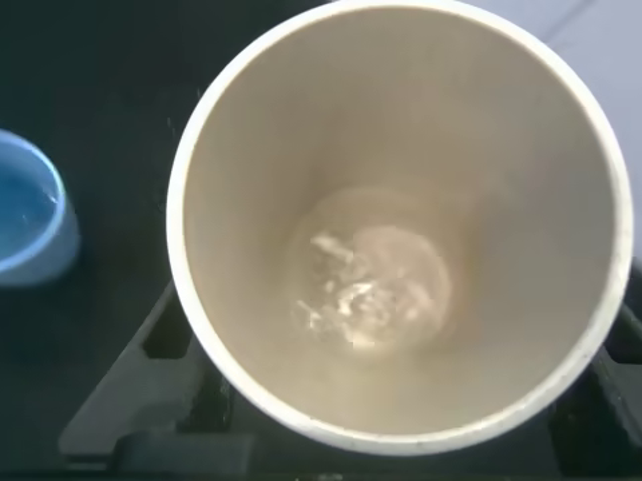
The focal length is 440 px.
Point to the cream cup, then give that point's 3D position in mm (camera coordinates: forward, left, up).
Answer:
[512,174], at (97, -44, 15)

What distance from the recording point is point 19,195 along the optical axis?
0.30 metres

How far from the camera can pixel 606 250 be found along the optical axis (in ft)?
0.23

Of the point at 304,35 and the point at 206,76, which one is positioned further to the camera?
the point at 206,76

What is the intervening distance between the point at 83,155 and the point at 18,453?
0.706 feet

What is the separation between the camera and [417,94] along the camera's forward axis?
0.10 meters

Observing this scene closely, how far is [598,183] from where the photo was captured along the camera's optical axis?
0.07 meters

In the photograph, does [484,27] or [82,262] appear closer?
[484,27]

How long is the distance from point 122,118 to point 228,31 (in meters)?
0.13

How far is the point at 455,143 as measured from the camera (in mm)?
107

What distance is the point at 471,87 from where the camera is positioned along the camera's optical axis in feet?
0.30

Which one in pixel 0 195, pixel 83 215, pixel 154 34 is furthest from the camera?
pixel 154 34

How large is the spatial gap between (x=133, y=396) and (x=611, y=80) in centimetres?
47.6

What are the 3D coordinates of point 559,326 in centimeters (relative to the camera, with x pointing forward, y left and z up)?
(7.5, -4.3, -1.5)

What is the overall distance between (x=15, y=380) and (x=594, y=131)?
360 millimetres

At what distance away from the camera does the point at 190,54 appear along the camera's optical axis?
402mm

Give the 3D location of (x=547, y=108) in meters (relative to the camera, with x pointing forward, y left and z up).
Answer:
(0.080, -0.043, 0.025)

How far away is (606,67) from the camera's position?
0.39 metres
